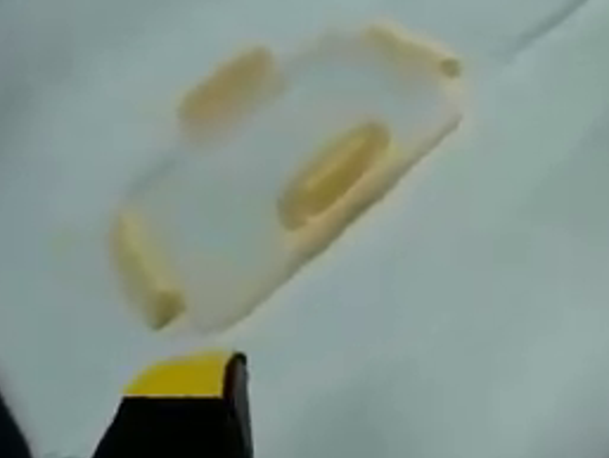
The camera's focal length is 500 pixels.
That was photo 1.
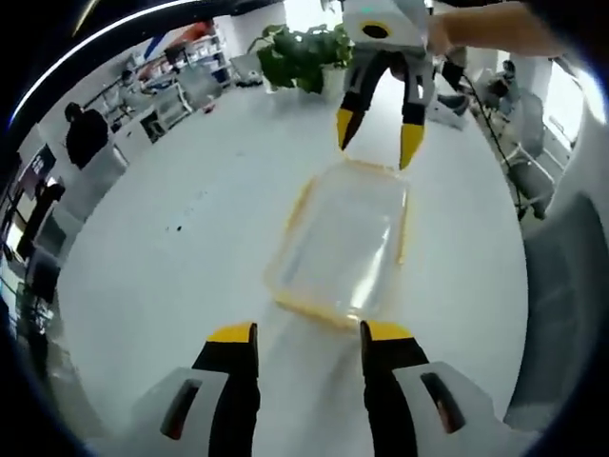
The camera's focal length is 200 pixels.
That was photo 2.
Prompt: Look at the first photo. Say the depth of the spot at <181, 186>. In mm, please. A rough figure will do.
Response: 262 mm

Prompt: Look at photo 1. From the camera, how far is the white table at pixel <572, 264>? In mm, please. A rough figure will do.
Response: 178 mm

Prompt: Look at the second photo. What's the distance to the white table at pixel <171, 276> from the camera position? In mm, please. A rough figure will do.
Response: 244 mm

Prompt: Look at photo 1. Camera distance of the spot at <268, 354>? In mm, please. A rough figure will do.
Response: 198 mm

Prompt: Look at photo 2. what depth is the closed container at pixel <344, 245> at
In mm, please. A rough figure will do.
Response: 250 mm

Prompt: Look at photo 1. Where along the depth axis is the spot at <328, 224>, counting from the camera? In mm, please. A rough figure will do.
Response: 212 mm

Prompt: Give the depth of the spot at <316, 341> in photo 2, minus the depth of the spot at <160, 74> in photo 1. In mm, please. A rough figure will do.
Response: -143 mm

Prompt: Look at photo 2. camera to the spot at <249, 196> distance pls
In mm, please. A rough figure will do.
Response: 321 mm

